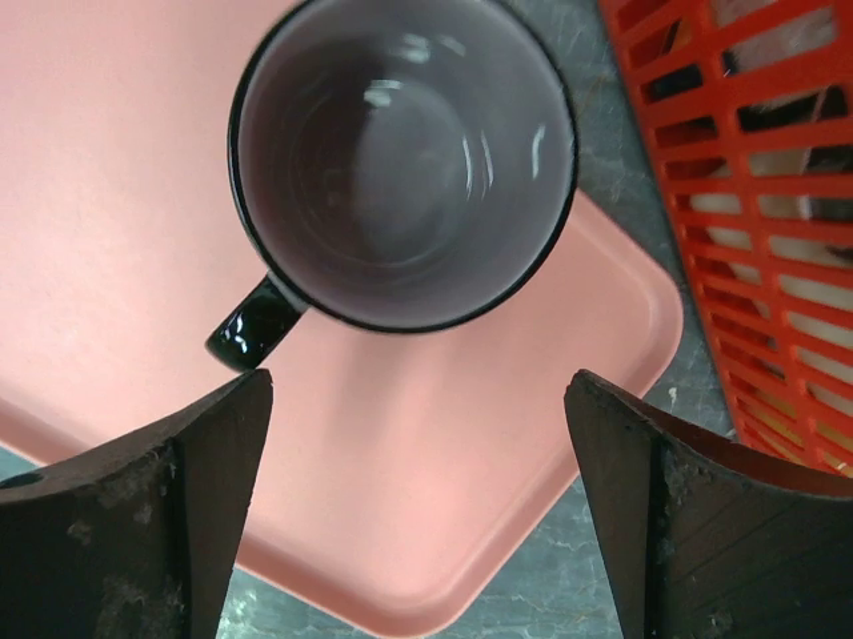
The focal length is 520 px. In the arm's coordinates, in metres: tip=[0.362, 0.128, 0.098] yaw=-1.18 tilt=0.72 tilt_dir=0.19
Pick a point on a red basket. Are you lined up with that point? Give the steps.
Red basket: pixel (741, 99)
Spot straight below the gripper: (384, 329)
Offset right in the picture ≈ 0.102 m
Offset up in the picture ≈ 0.082 m
Picture right, in the arm's axes = (cos(yaw), sin(yaw)) = (cos(-1.18), sin(-1.18)) = (0.381, -0.925)
Picture up, in the arm's axes = (-sin(yaw), cos(yaw)) = (0.925, 0.381)
Move = offset right × picture right + offset up × picture up = 0.102 × (0.381, -0.925) + 0.082 × (0.925, 0.381) = (0.115, -0.063) m
Goal = tip + move = (0.362, 0.128) + (0.115, -0.063) = (0.477, 0.065) m
Length of the move = √(0.115² + (-0.063)²) = 0.131 m
Lined up (within 0.02 m)? 0.131 ≥ 0.02, so no
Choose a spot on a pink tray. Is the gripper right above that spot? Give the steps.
Pink tray: pixel (419, 455)
Spot straight below the gripper: (384, 329)
Offset right in the picture ≈ 0.015 m
Offset up in the picture ≈ -0.061 m
Picture right, in the arm's axes = (cos(yaw), sin(yaw)) = (cos(-1.18), sin(-1.18)) = (0.381, -0.925)
Picture up, in the arm's axes = (-sin(yaw), cos(yaw)) = (0.925, 0.381)
Move = offset right × picture right + offset up × picture up = 0.015 × (0.381, -0.925) + (-0.061) × (0.925, 0.381) = (-0.051, -0.037) m
Goal = tip + move = (0.362, 0.128) + (-0.051, -0.037) = (0.311, 0.091) m
Length of the move = √((-0.051)² + (-0.037)²) = 0.063 m
Lined up (within 0.02 m)? 0.063 ≥ 0.02, so no
